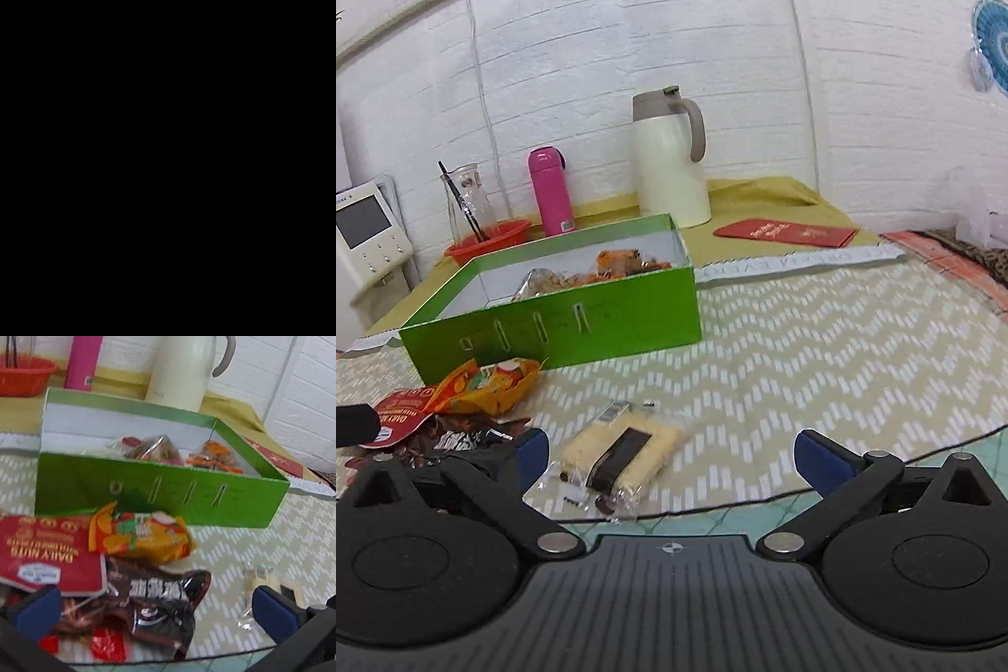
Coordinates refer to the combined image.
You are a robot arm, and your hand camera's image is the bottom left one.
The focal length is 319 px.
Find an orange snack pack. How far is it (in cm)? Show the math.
Location: (142, 537)
Edge pixels: (89, 524), (195, 545)
Span in the image = sqrt((195 - 89)^2 + (545 - 524)^2) = 108 px
Actual span ≈ 9.4 cm
Depth = focal length * actual span / span in the image = 319 * 9.4 / 108 = 27.8 cm
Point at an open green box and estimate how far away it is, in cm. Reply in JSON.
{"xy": [152, 495], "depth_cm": 30.8}
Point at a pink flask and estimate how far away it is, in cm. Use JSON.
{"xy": [86, 350], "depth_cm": 59.6}
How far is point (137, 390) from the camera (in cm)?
75.3
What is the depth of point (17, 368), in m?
0.549
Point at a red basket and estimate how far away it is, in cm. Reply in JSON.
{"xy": [15, 375], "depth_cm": 50.4}
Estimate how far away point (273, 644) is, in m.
0.239
